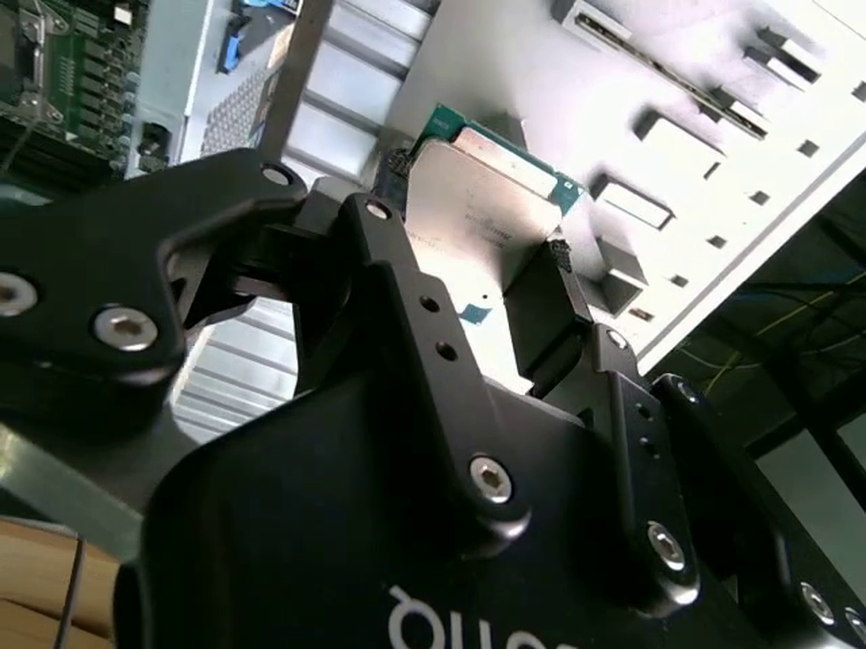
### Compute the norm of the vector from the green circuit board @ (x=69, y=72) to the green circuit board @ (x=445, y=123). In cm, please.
29.5cm

